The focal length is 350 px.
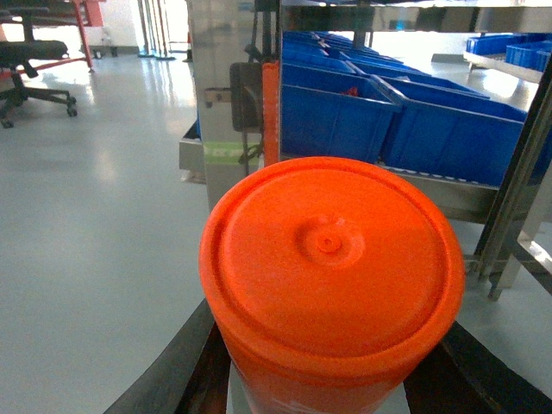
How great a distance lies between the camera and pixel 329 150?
852 millimetres

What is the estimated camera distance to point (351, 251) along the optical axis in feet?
0.216

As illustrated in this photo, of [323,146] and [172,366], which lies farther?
[323,146]

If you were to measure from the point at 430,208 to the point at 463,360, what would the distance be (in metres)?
0.030

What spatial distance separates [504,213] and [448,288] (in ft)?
2.975

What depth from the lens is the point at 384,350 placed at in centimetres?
5.9

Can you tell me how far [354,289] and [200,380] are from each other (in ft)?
0.113

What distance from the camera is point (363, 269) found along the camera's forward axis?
6.5cm

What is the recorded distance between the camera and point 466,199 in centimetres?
86.8

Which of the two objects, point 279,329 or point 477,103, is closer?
point 279,329

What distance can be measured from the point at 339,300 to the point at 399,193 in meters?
0.025

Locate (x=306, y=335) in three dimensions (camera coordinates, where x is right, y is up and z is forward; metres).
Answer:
(0.004, -0.021, 0.060)

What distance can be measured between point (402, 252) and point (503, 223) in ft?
2.996

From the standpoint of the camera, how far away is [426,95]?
3.614 ft

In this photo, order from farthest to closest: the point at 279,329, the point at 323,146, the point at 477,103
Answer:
the point at 477,103 → the point at 323,146 → the point at 279,329

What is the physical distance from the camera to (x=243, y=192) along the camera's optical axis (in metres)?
0.070

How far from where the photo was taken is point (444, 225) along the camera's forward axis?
6.7cm

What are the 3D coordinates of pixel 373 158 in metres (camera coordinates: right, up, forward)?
(0.232, 0.141, 0.865)

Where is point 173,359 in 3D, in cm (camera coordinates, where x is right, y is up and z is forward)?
(-2.1, -2.8, 6.7)

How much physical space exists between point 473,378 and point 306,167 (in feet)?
0.166

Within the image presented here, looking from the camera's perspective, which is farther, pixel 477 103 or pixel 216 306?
pixel 477 103

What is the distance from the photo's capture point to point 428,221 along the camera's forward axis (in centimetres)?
6.8

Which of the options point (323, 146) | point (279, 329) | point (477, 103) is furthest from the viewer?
point (477, 103)
